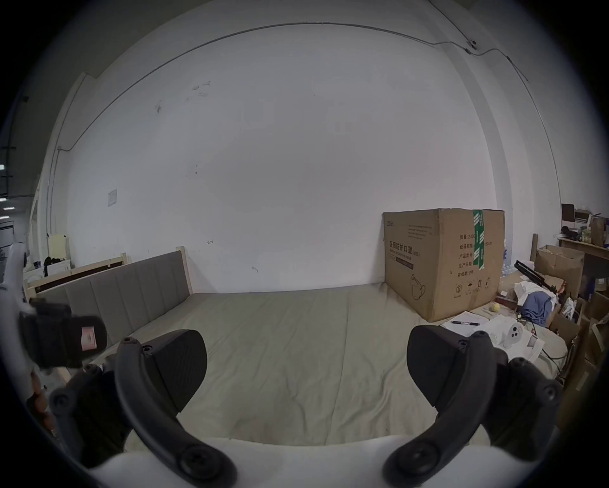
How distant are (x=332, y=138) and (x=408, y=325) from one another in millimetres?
1211

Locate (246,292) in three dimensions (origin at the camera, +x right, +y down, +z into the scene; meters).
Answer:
(-0.415, 0.350, 1.237)

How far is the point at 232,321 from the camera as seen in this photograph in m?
0.825

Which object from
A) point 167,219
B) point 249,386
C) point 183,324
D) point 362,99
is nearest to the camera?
point 249,386

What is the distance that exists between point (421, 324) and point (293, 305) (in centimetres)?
67.7

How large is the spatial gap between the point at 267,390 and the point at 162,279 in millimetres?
999

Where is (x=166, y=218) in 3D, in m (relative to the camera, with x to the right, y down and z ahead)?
(-1.153, -0.220, 1.219)

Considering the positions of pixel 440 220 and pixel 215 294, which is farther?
pixel 215 294

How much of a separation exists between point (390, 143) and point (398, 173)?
236 millimetres

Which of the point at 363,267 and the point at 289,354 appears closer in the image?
the point at 289,354

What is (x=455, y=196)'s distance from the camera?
3.671ft

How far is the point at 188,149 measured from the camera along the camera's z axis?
3.773 ft

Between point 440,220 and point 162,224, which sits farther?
point 162,224

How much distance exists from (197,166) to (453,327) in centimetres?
184.2

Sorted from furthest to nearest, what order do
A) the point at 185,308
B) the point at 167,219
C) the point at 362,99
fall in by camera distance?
the point at 167,219 → the point at 362,99 → the point at 185,308

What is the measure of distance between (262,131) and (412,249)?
1.236 meters

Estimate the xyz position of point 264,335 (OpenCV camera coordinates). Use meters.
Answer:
(-0.172, 0.389, 0.696)

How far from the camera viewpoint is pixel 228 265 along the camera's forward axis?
1246 millimetres

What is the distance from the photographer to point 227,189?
118.1 centimetres

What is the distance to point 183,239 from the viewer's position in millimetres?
1234

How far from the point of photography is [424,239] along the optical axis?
2.273 ft

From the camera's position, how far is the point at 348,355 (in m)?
0.537

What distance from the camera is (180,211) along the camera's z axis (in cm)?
121.0
